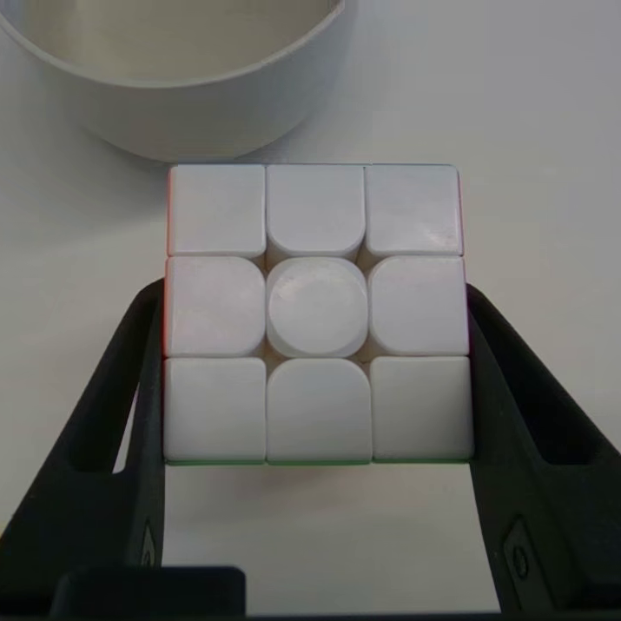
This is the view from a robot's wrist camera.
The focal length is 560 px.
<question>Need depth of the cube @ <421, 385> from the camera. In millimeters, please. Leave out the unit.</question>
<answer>107</answer>
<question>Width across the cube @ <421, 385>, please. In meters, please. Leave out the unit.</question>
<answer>0.02</answer>
